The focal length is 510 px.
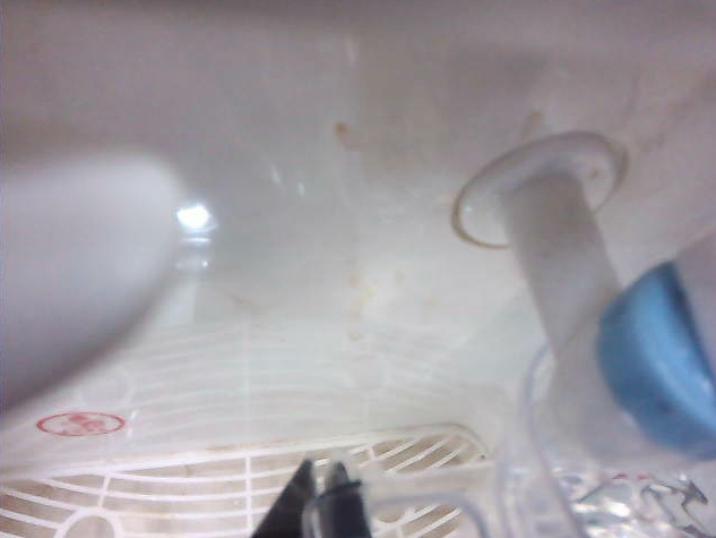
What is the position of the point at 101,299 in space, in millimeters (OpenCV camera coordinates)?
(-53, 6, 107)

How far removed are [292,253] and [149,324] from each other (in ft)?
0.139

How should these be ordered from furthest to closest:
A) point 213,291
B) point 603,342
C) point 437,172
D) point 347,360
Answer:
1. point 347,360
2. point 213,291
3. point 437,172
4. point 603,342

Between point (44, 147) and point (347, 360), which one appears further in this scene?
point (347, 360)

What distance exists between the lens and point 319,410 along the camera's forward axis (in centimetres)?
19.8

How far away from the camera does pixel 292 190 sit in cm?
8.6

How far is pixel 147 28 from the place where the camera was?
0.061 metres

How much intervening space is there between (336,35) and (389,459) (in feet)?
0.681

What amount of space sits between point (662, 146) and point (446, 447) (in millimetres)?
186

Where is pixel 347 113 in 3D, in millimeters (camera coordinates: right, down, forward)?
(-1, -22, 74)

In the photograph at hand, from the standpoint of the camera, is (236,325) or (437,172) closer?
(437,172)

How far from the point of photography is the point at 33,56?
6.2 centimetres

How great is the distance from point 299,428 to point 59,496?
3.78 inches

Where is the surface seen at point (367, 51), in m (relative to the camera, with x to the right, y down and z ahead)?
(0.001, -0.028, 0.066)

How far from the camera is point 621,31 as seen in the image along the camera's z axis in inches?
2.72

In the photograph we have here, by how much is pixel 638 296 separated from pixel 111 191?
0.252 ft

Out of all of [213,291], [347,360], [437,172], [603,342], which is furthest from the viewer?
[347,360]

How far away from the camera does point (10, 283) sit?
0.315 ft

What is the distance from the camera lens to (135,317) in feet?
0.382

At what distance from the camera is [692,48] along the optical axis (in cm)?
7.3

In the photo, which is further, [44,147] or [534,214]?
[534,214]

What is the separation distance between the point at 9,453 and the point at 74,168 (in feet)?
0.518

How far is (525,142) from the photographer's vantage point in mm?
84
